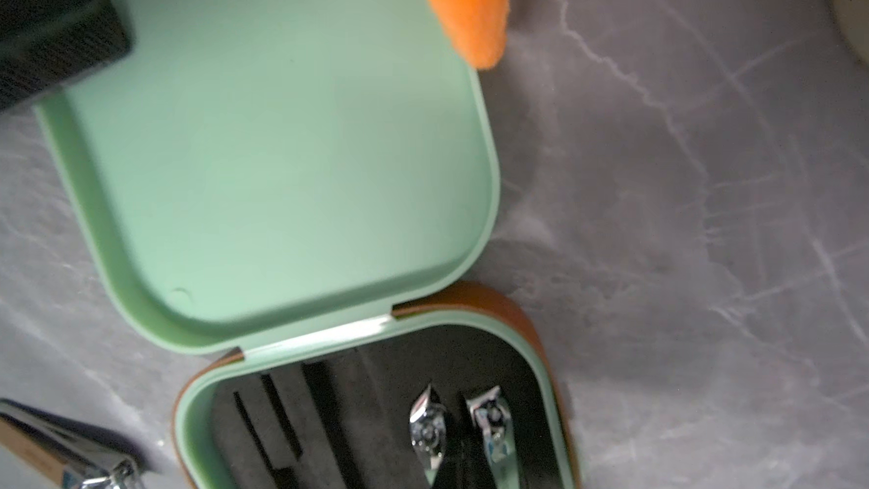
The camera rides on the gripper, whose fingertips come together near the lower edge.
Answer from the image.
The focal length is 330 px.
horizontal and vertical gripper correction for the mint green case at pixel (x=277, y=162): left: 45 millimetres, then up: 73 millimetres
